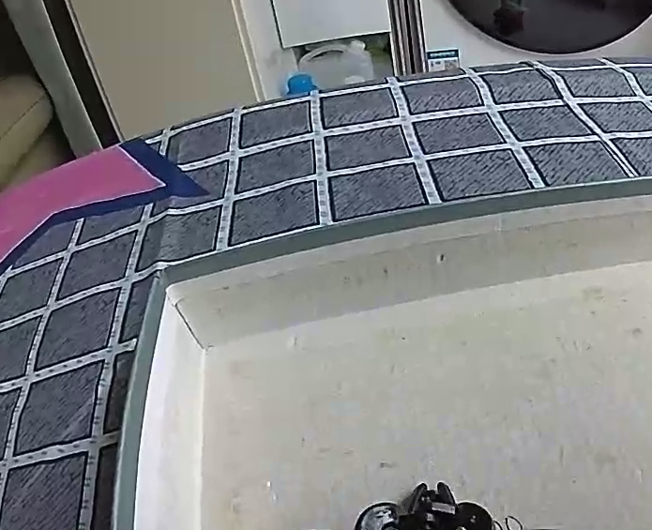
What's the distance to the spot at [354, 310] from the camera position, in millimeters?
It's roughly 181 millimeters from the lens.

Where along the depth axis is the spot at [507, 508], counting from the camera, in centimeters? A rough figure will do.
The spot at [507, 508] sits about 12 centimeters away.

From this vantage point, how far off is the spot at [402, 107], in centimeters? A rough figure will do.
About 29 centimeters from the camera.

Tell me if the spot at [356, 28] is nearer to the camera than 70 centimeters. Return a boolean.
False

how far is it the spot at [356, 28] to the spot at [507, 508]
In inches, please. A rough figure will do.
Just about 45 inches.

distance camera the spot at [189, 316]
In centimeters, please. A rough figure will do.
That's 18 centimeters.

